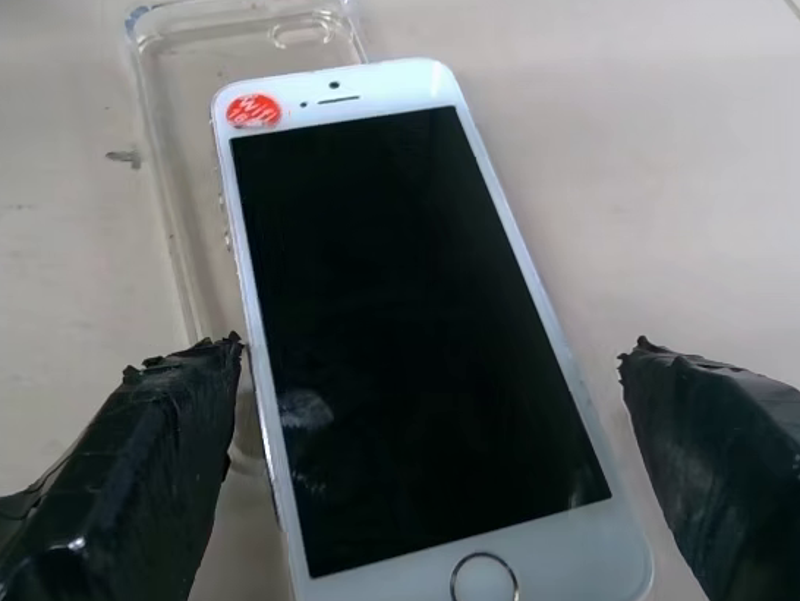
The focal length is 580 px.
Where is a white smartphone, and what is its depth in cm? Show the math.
Pixel: (413, 343)
Opposite edges: (256, 389), (561, 332)
Apparent size = √((561 - 256)² + (389 - 332)²) = 310 px
Actual size ≈ 5.7 cm
Depth = focal length · actual size / apparent size = 580 · 5.7 / 310 = 10.7 cm
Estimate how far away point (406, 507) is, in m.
0.093
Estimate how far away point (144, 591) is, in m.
0.063
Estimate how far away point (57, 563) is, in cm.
5.5
